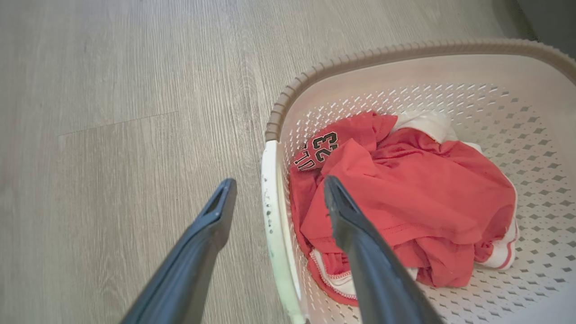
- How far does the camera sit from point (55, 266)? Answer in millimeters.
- 277 mm
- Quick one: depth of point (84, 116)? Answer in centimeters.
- 34.6 cm
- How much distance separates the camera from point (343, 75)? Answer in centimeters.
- 21.5 cm
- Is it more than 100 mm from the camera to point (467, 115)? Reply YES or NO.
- YES
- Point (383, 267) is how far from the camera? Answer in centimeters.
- 6.1 cm
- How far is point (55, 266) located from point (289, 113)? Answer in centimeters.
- 37.6 cm
